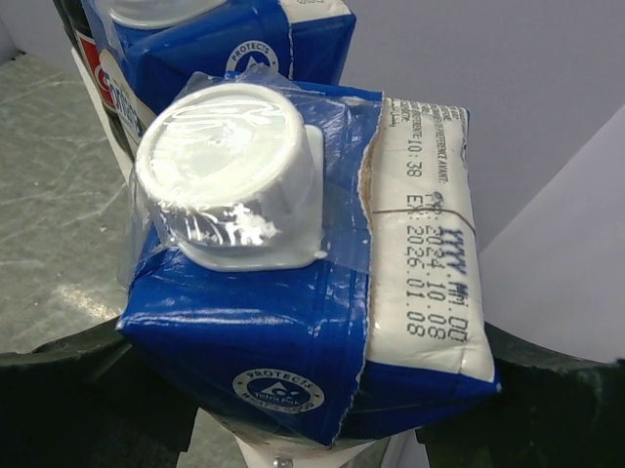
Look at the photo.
**How far away is the bottle near <85, 43> from the hand's fingertips? Tell me briefly.**
About 15.4 centimetres straight-line.

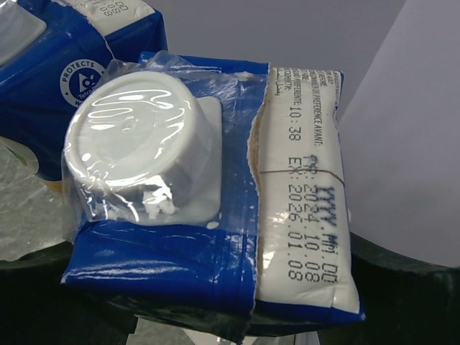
**How far away is the white cap near <139, 138> from the hand's fingertips? Tell me briefly.**
About 9.3 centimetres straight-line.

